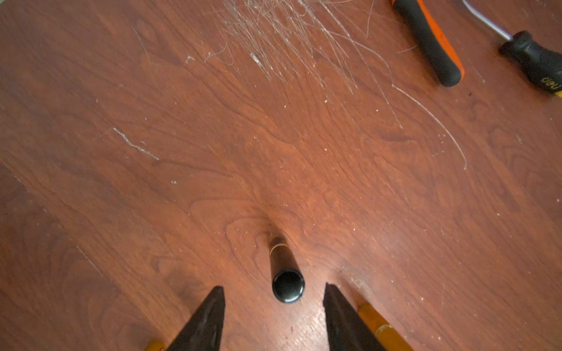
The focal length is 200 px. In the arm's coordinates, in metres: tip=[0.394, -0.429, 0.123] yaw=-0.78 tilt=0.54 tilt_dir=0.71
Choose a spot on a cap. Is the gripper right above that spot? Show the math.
Cap: at (287, 287)
Spot straight below the gripper: (274, 270)
Error right in the image ≈ 0.008 m
Error up in the image ≈ -0.009 m
Image right, in the arm's axes = (cos(yaw), sin(yaw)) = (cos(-0.78), sin(-0.78)) = (0.711, -0.703)
Image up, in the arm's axes = (-sin(yaw), cos(yaw)) = (0.703, 0.711)
Move = error right × image right + error up × image up = 0.008 × (0.711, -0.703) + (-0.009) × (0.703, 0.711) = (-0.001, -0.012) m
Target = tip + move = (0.394, -0.429) + (-0.001, -0.012) = (0.393, -0.441) m
Length of the move = √((-0.001)² + (-0.012)²) = 0.012 m
Lined up (within 0.02 m)? 0.012 < 0.02, so yes
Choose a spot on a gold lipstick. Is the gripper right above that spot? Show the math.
Gold lipstick: at (380, 324)
Spot straight below the gripper: (274, 270)
Error right in the image ≈ 0.094 m
Error up in the image ≈ -0.062 m
Image right, in the arm's axes = (cos(yaw), sin(yaw)) = (cos(-0.78), sin(-0.78)) = (0.711, -0.703)
Image up, in the arm's axes = (-sin(yaw), cos(yaw)) = (0.703, 0.711)
Move = error right × image right + error up × image up = 0.094 × (0.711, -0.703) + (-0.062) × (0.703, 0.711) = (0.023, -0.110) m
Target = tip + move = (0.394, -0.429) + (0.023, -0.110) = (0.417, -0.539) m
Length of the move = √(0.023² + (-0.110)²) = 0.112 m
Lined up (within 0.02 m)? 0.112 ≥ 0.02, so no
